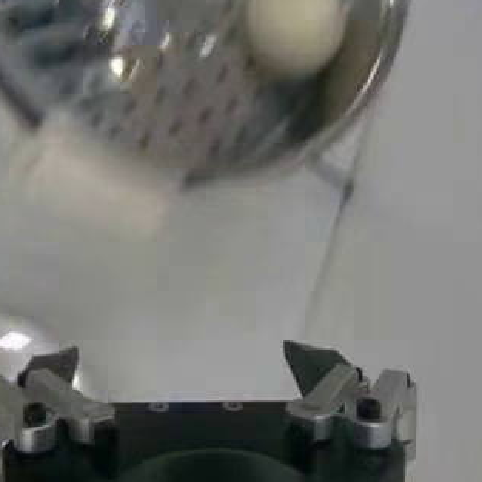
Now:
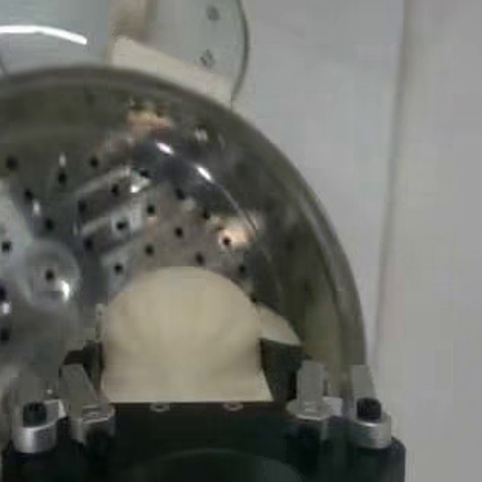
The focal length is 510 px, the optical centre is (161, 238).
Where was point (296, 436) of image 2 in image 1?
on the gripper
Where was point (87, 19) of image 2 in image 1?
out of view
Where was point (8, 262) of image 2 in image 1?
out of view
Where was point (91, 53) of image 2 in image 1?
out of view
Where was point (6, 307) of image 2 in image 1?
out of view
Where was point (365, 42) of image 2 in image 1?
out of view
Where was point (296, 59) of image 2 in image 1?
out of view
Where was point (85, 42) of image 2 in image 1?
out of view
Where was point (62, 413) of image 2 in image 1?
on the gripper
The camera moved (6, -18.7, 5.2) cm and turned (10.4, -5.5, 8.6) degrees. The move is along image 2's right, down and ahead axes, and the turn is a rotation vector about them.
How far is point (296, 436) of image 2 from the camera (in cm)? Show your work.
Match in image 1: it moves with the camera, so can't triangulate
Depth by eye: about 15.1 cm
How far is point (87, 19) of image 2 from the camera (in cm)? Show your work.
Match in image 1: out of view, so can't triangulate
Depth by eye: about 51.5 cm
